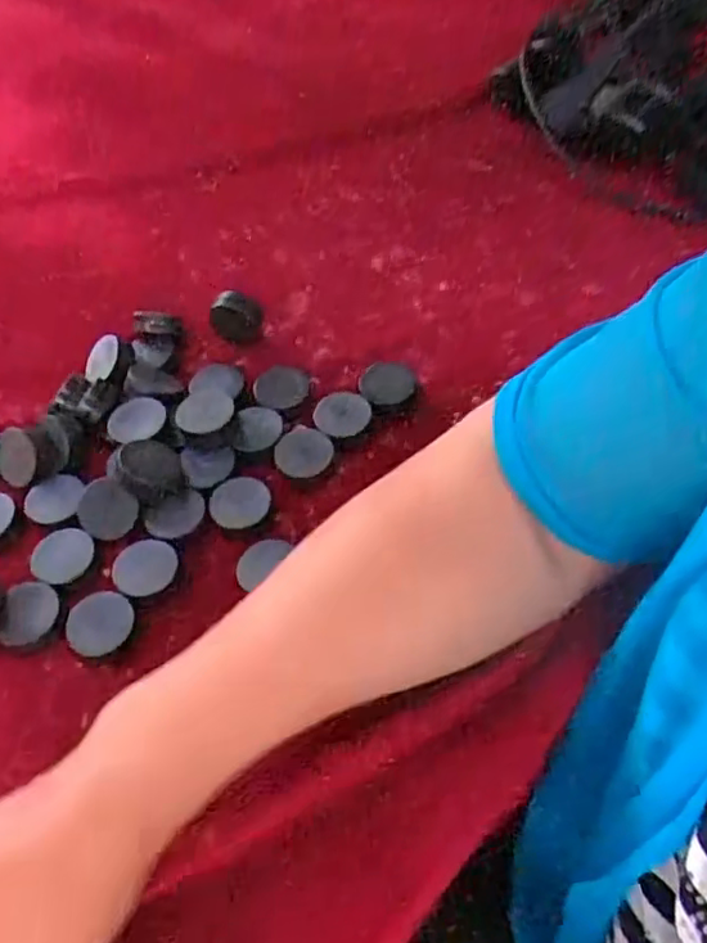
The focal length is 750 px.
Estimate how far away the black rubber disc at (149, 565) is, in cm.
38.1
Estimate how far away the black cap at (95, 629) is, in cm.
36.8
